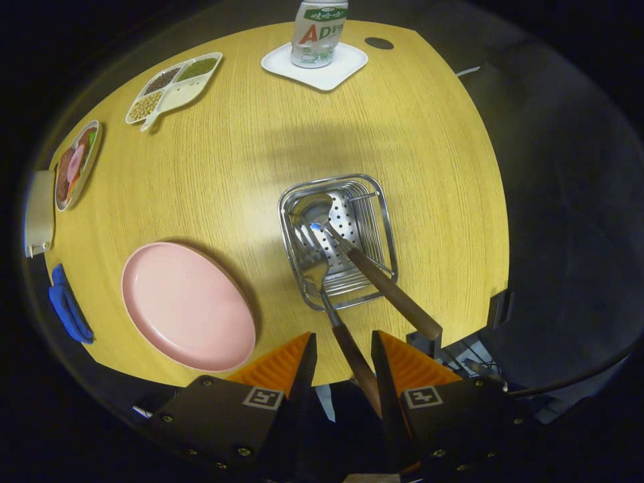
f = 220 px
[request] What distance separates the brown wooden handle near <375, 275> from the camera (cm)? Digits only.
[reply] 14.8
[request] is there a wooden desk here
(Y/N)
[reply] Y
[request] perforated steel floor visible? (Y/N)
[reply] Y
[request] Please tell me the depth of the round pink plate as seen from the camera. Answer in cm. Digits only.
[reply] 24.4
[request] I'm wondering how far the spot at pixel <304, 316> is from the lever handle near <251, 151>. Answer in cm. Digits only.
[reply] no lever handle in this image
